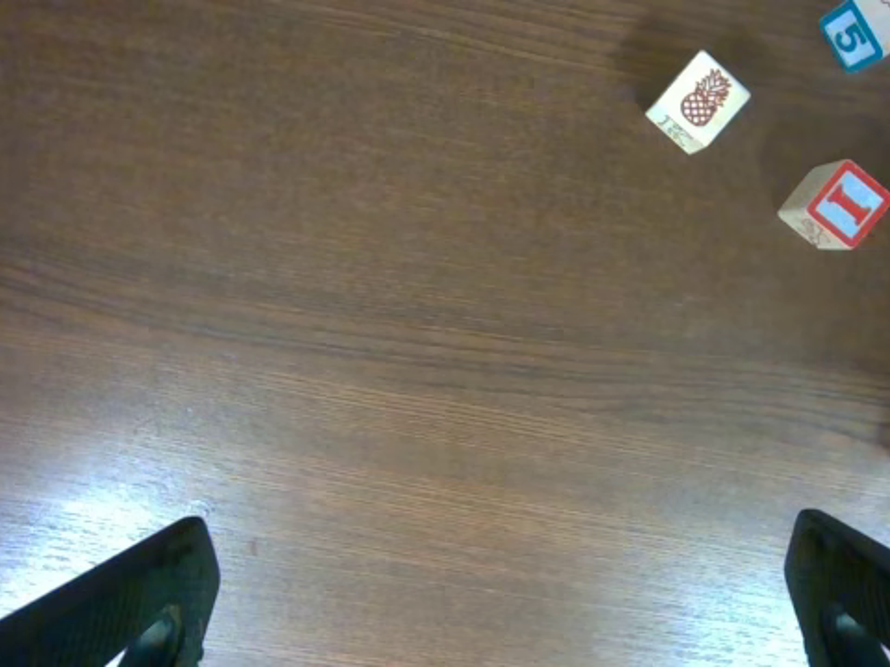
Q1. Tell me which way, left or right, the TCP should go for the baseball block seen at (703, 99).
A1. Right, I think.

Q2. I want to point straight at the baseball block seen at (703, 99). In my camera view, up or down?
A2. Shift up.

Q3. What is the distance between the camera and the baseball block seen at (703, 99)? Measure in cm.
A3. Estimated at 26.6 cm.

